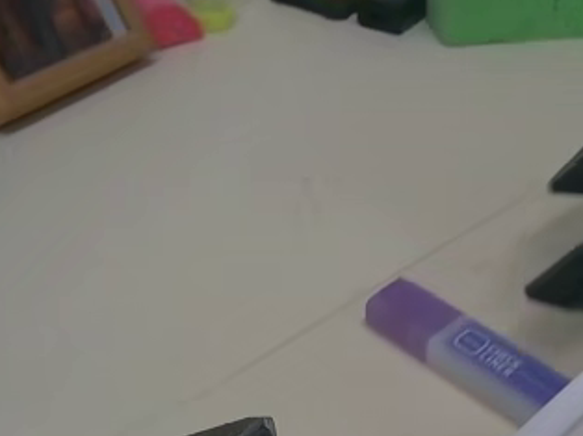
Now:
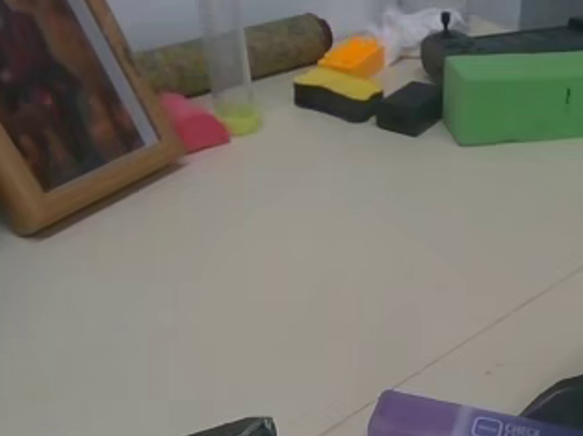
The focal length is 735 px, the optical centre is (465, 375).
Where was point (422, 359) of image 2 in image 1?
[410, 253]
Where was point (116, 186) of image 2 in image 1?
[84, 80]
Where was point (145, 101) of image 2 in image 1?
out of view
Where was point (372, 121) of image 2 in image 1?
[353, 18]
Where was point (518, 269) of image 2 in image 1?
[507, 168]
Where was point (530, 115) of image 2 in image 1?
[517, 14]
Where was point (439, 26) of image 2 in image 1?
out of view
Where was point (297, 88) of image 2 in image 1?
out of view
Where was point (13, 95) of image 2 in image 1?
out of view
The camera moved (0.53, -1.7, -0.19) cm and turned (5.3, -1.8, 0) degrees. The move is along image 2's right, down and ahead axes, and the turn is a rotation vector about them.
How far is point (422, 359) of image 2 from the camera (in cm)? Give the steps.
In image 1: (410, 253)
Lens distortion: small
Without the rotation = (410, 253) rotated by (-5.3, 1.8, 0) degrees = (434, 322)
Disparity in y = 322 − 359 = -37 px
Pixels from centre = 322 − 375 = -53 px
Depth = (focal length × move down − pixels from centre × move ahead) / disparity = (735 × (-1.7) − (-53) × (-0.19)) / (-37) = (-1249.5 − 10.07) / (-37) = -1259.57 / (-37) = 34.0 cm
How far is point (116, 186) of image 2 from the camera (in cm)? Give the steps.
In image 1: (84, 80)
Lens distortion: too large to triangulate
Depth by eye ≈ 45.8 cm
